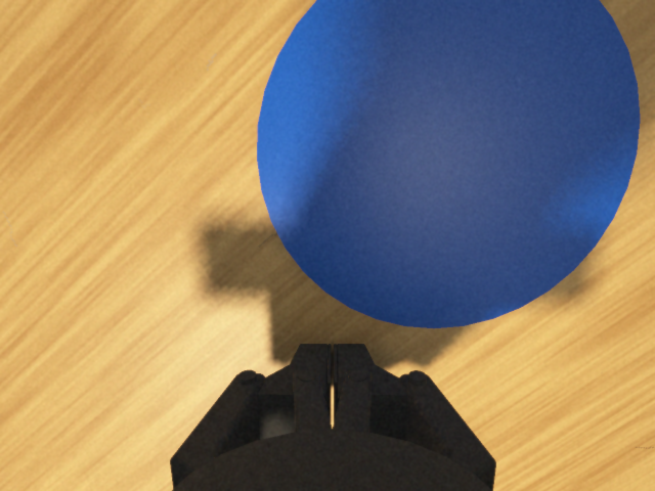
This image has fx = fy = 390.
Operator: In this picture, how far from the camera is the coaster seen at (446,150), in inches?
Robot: 4.0 in.
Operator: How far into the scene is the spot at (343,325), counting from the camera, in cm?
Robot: 11.9 cm.
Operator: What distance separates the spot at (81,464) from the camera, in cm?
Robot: 13.4 cm.
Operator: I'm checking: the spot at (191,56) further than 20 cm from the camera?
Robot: No.
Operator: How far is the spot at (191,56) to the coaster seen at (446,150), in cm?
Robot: 7.1 cm.
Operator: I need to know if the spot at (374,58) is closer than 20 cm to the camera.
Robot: Yes.
